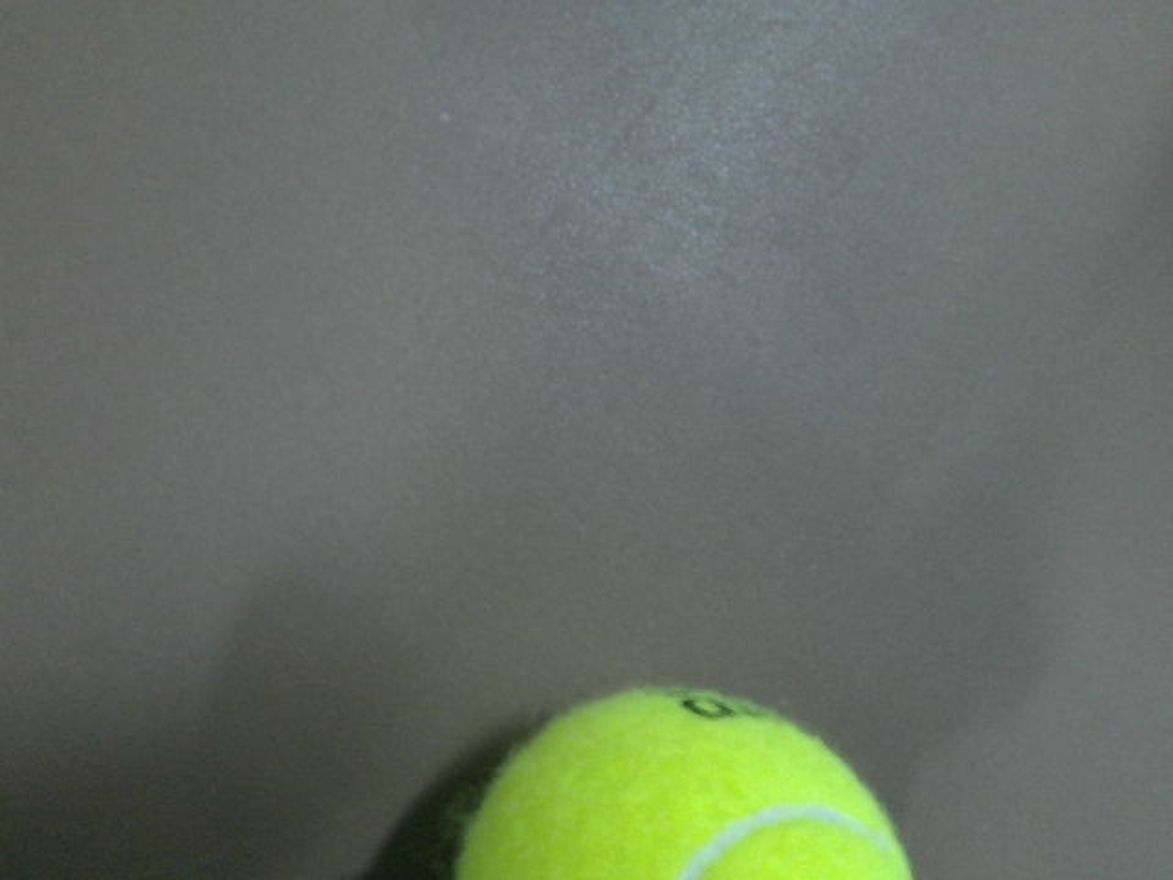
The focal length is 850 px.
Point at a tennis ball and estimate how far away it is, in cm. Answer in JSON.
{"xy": [653, 783], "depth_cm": 11.2}
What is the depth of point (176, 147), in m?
0.14
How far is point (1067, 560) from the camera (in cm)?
18.2
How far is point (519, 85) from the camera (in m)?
0.16
